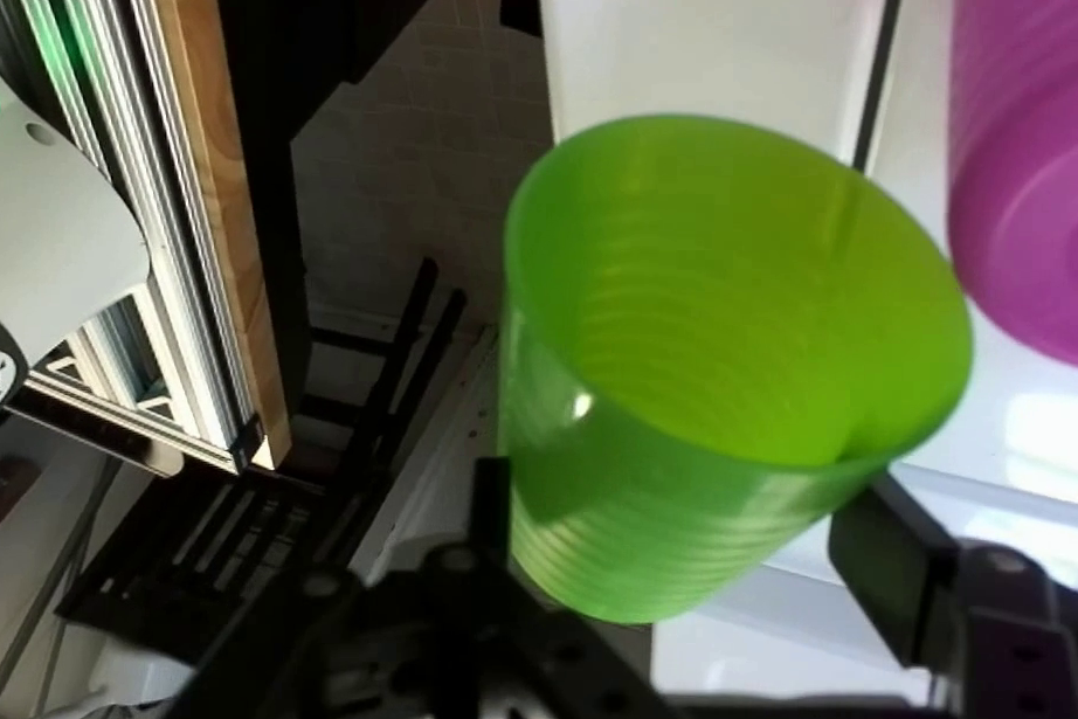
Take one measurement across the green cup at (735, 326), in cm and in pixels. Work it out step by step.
Actual span ~ 8.3 cm
Edge pixels: (731, 580), (740, 123)
Apparent span = sqrt((740 - 731)**2 + (580 - 123)**2) = 457 px
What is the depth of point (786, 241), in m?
0.165
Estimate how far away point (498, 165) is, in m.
1.520
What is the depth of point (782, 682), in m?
0.478
